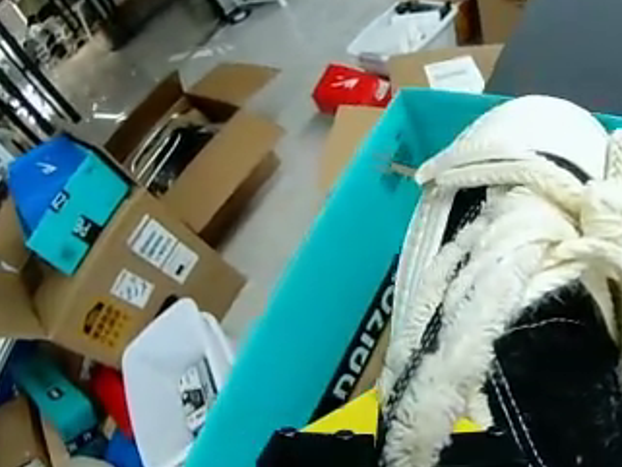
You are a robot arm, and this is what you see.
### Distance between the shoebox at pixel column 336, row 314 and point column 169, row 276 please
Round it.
Estimated: 103 cm.

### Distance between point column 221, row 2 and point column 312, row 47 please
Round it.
Estimated: 135 cm.

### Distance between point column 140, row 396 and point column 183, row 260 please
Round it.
Estimated: 42 cm.

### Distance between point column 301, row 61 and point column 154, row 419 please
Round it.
Estimated: 183 cm.

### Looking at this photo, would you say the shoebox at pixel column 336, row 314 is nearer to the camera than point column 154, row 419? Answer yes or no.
yes

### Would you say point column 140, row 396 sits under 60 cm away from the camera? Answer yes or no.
no

